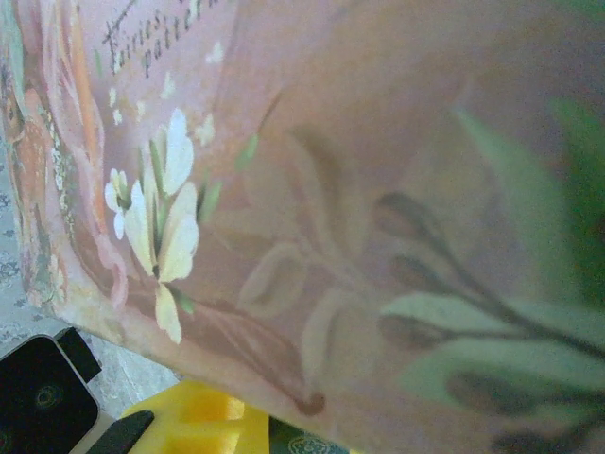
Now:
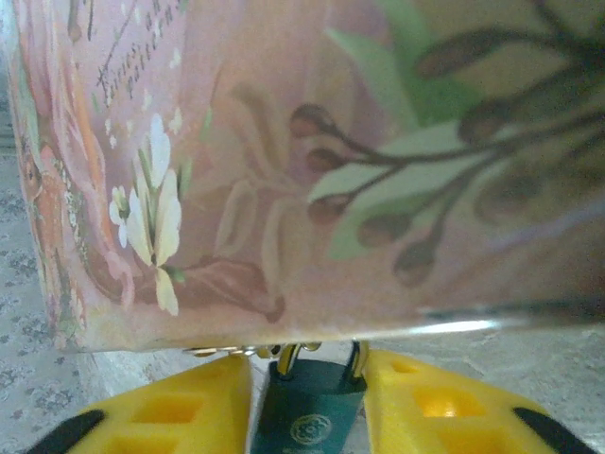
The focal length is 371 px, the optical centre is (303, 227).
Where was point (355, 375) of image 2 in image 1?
out of view
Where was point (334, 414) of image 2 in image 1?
out of view
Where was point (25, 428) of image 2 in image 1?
hidden
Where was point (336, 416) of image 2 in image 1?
out of view
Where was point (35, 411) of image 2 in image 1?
hidden
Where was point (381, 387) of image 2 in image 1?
out of view
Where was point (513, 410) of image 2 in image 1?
out of view
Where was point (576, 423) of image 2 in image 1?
out of view
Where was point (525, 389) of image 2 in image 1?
out of view
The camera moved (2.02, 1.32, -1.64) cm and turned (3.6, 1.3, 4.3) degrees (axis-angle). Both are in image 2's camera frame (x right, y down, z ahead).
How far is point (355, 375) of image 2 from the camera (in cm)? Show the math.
Same point in image 1: out of view, so can't triangulate
Depth by eye ~ 8.2 cm
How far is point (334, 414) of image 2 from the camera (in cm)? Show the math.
Same point in image 1: out of view, so can't triangulate
Depth by eye ~ 8.1 cm
